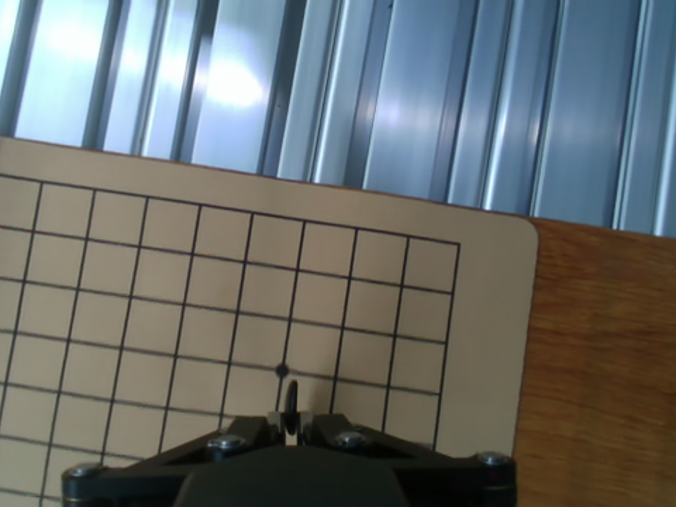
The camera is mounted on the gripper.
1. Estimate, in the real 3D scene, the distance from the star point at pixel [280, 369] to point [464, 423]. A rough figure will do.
Best guess: 85 mm.
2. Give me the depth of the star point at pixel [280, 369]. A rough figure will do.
Around 281 mm.
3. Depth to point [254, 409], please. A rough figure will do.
Approximately 279 mm.
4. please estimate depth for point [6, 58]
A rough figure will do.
Maybe 285 mm.
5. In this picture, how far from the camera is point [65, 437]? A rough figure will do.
271 mm.
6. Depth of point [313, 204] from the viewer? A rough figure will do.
Depth: 287 mm.
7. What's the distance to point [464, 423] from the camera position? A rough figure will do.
288 mm, roughly.
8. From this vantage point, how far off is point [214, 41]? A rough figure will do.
294 mm or so.
